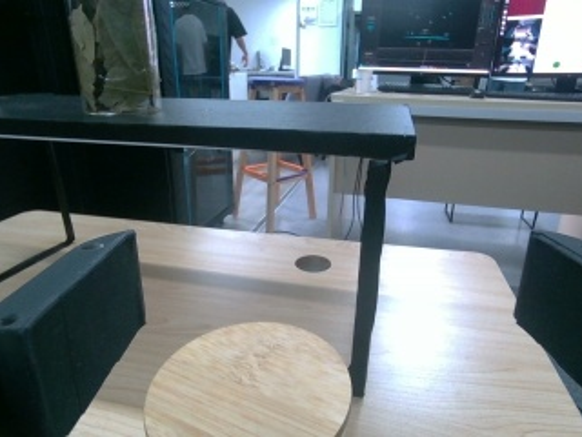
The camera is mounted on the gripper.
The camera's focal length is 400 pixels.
the round lid near (248, 383) camera distance:
0.12 metres
further back: pixel (324, 315) or pixel (579, 117):
Pixel (579, 117)
camera-to-pixel (290, 24) distance:
4.24 metres
viewer distance to pixel (26, 208):
1.51 metres
camera depth of pixel (322, 301):
0.43 metres
pixel (439, 122) z-depth:
1.49 metres
Euclidean distance the round lid near (248, 383) to pixel (13, 44):
1.60 metres
